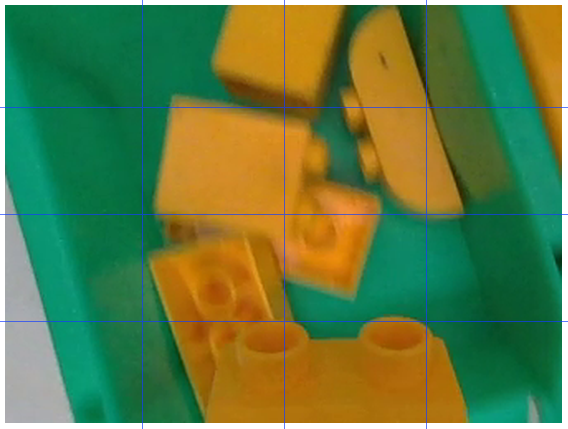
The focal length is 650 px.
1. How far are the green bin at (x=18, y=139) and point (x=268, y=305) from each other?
0.079 metres or so.
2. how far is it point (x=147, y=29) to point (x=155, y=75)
It's about 0.016 metres.
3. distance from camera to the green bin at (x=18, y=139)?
About 0.152 metres from the camera.
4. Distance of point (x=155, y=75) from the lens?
0.226 metres.
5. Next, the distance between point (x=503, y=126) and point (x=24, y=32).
It comes to 0.117 metres.
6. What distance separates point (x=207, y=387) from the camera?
Its depth is about 0.197 metres.
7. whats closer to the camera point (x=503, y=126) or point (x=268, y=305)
Point (x=503, y=126) is nearer the lens.
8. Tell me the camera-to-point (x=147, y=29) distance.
About 0.226 metres from the camera.
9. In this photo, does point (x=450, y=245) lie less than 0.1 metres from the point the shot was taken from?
No
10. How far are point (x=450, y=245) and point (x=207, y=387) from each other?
~0.091 metres
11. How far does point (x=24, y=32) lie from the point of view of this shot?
I'd say 0.164 metres.
